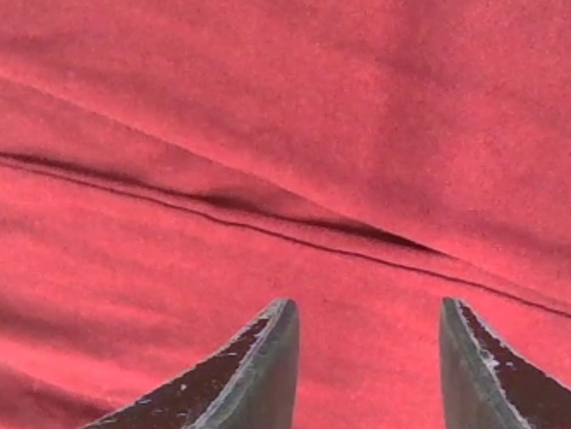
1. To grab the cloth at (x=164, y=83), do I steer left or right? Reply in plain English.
The cloth lies to the gripper's left.
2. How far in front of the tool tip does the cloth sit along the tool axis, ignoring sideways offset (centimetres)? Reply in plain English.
The approach depth from the fingertips to the cloth is about 8.5 cm.
